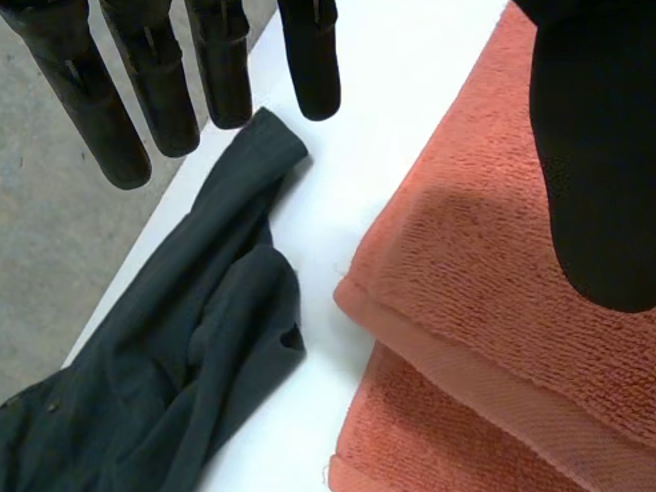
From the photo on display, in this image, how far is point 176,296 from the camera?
1.102ft

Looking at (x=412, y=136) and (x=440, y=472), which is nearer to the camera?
(x=440, y=472)

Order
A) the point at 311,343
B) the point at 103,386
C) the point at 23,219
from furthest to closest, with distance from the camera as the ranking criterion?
the point at 23,219 → the point at 103,386 → the point at 311,343

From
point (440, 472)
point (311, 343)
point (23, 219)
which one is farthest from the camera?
point (23, 219)

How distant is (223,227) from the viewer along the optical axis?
35.0 cm

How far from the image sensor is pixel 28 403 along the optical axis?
507 millimetres

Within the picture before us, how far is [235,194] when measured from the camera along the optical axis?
0.356 metres

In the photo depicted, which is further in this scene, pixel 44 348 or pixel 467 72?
pixel 44 348

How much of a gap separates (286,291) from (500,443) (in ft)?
0.519

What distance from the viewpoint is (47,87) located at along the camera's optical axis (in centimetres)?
57.4

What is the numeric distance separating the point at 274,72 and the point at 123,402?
0.364 m

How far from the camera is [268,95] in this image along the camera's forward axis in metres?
0.517

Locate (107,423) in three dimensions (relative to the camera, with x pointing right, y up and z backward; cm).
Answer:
(-14.9, -12.0, -34.3)

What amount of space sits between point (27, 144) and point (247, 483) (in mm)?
492

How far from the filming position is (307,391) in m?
0.253

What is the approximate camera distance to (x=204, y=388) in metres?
0.270

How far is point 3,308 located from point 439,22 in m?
0.556

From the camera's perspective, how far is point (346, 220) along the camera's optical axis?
0.992ft

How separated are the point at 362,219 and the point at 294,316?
0.215 feet

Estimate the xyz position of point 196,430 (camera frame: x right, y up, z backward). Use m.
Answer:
(-0.069, -0.096, -0.268)

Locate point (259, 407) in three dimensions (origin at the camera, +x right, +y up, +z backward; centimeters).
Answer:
(-3.6, -8.5, -27.2)

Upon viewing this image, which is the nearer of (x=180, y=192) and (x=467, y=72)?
(x=467, y=72)

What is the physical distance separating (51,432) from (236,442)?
0.193 metres
